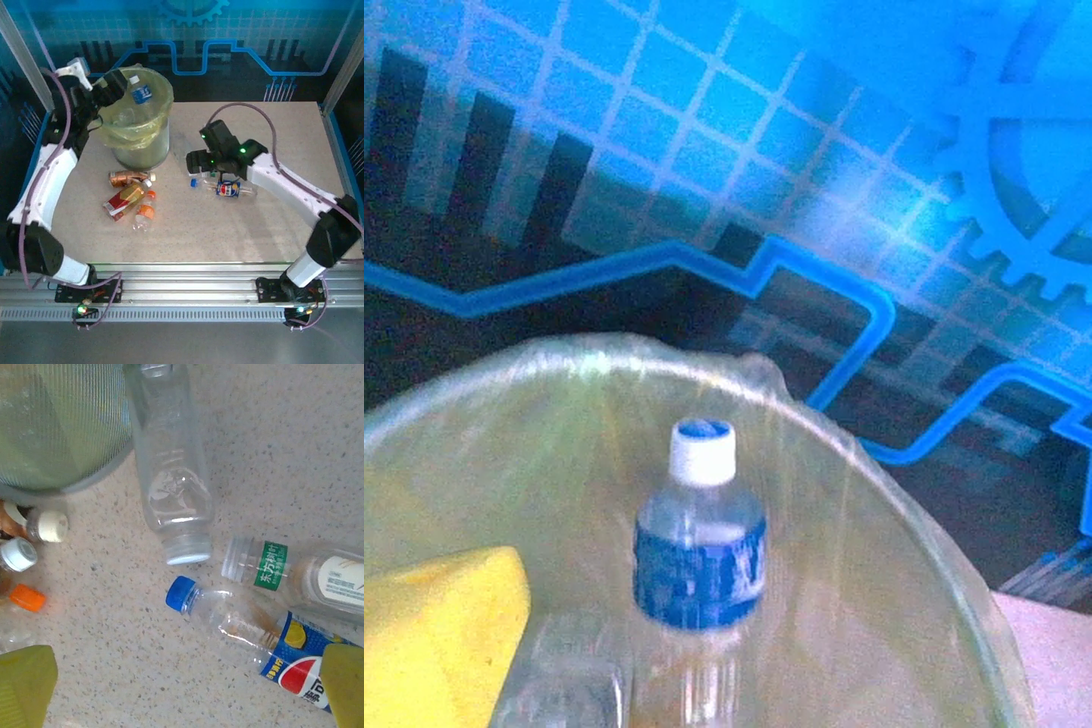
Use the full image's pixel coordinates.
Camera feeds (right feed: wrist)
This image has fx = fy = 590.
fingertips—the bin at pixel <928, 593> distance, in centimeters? roughly 20.1 centimeters
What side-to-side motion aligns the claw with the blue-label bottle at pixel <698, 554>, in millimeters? left 51 millimeters
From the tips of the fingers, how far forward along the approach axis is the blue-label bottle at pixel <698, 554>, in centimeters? roughly 12.4 centimeters
